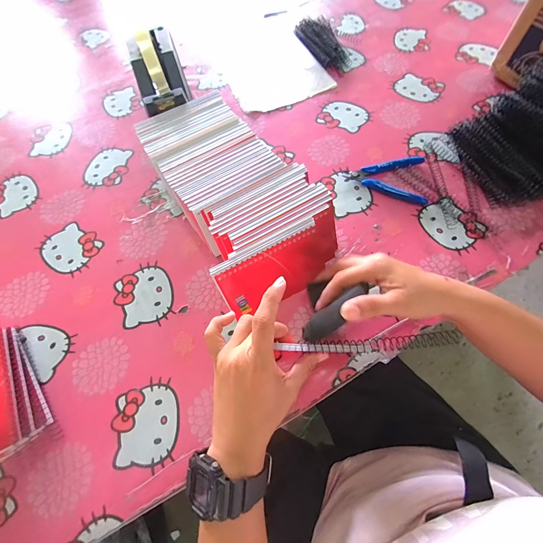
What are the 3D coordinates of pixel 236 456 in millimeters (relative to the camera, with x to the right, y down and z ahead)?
(-28, 147, 229)

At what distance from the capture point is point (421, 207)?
1.353ft

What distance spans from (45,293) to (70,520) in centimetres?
26.3

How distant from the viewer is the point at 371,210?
0.418 m

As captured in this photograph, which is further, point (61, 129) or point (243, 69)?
point (243, 69)

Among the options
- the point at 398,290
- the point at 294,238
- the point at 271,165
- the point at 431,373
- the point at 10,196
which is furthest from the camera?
the point at 431,373

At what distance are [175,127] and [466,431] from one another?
0.572 meters

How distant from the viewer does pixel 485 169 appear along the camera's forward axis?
41.7 centimetres

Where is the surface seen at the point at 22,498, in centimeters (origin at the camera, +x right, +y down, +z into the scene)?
(-25.6, 23.3, 29.6)

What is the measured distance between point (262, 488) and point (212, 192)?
310 millimetres

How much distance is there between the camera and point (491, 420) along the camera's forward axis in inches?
42.00

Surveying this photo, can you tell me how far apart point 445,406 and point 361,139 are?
426mm

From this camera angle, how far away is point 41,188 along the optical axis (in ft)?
1.523

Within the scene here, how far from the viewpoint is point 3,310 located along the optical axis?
1.241 feet

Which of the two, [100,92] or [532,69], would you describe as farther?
[100,92]

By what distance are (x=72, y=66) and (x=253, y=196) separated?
594 millimetres

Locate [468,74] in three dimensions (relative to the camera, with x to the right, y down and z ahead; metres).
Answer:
(0.361, -0.362, 0.528)

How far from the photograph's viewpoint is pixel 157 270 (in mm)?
395

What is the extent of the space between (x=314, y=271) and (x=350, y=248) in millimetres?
69

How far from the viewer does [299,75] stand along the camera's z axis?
555mm

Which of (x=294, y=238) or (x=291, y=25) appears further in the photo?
(x=291, y=25)

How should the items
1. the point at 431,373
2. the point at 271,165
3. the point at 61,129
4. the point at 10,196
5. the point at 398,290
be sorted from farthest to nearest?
the point at 431,373
the point at 61,129
the point at 10,196
the point at 271,165
the point at 398,290

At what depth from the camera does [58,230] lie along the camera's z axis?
1.410 feet
